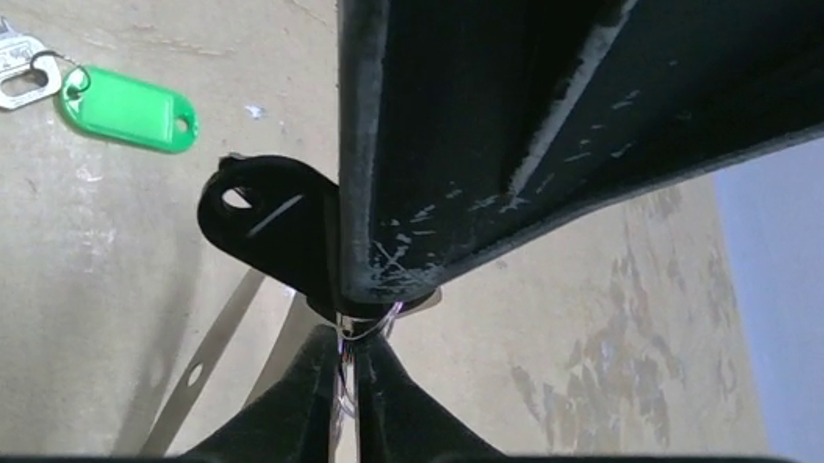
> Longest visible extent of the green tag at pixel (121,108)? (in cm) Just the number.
4.6
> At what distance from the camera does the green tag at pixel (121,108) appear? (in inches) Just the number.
8.8
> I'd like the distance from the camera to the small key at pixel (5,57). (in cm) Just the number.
20.1
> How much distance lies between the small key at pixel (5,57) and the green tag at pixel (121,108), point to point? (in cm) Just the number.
3.6
